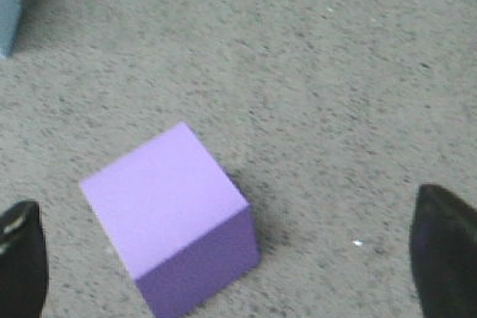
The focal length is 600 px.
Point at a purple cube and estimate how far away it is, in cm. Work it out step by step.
Position in the image: (175, 219)
Opposite edges: (134, 149), (219, 289)
Size in the image = √((219 − 134)² + (289 − 149)²) = 164 px
Real size ≈ 8.2 cm
Distance from the camera = focal length × real size ÷ size in the image = 600 × 8.2 ÷ 164 = 30.0 cm
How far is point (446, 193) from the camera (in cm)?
10.9
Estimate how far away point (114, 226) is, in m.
0.276
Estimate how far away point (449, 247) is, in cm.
9.7
